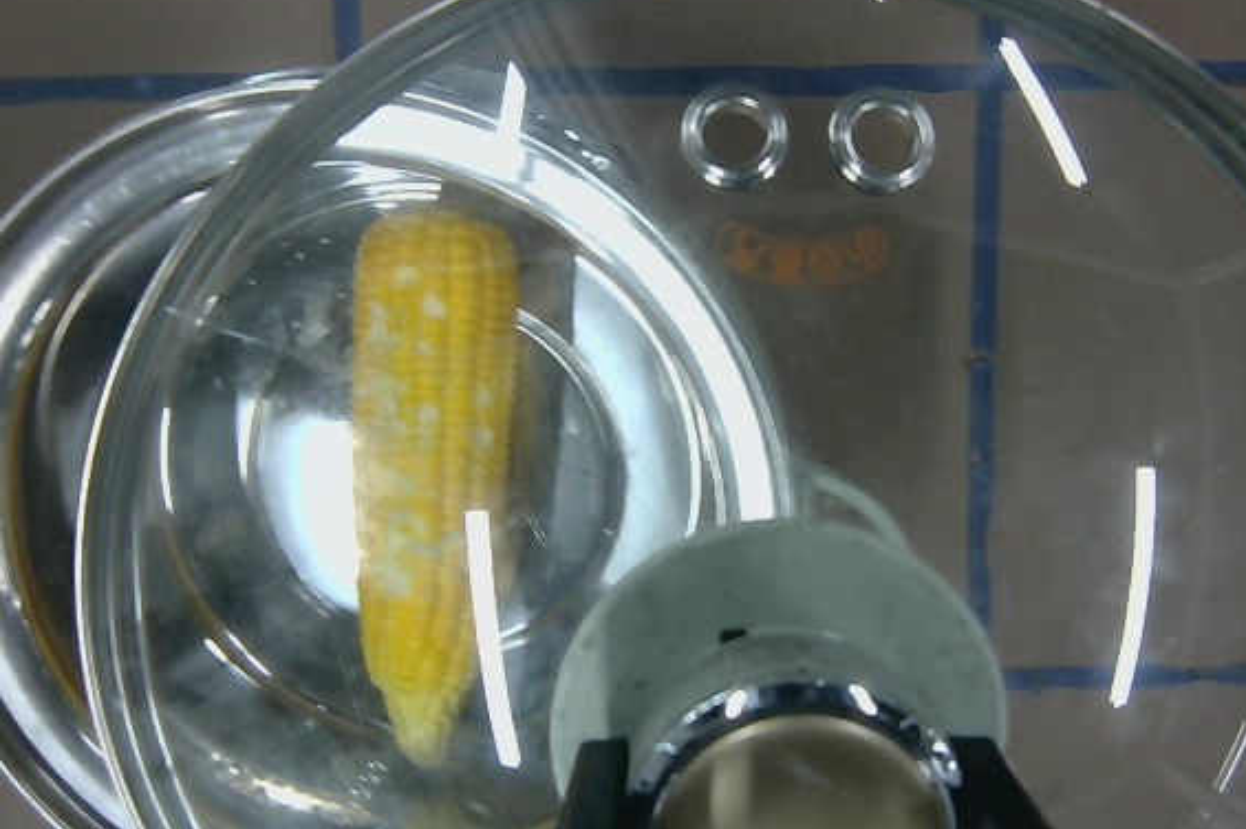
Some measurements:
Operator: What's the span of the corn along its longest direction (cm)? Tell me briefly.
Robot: Estimated 17.2 centimeters.
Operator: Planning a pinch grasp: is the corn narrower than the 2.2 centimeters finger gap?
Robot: no
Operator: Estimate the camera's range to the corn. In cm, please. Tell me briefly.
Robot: 29.8 centimeters, roughly.
